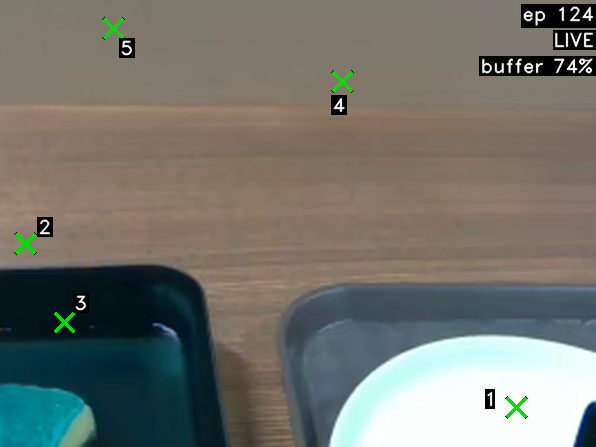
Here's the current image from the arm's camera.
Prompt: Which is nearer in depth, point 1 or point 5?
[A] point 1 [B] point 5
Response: A

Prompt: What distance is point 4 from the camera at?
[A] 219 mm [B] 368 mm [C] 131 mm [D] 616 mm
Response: D

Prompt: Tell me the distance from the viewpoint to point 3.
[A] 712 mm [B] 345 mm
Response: B

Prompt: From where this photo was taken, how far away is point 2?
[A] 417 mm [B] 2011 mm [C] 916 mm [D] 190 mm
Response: A

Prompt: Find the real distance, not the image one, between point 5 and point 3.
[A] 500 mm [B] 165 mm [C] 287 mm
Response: C

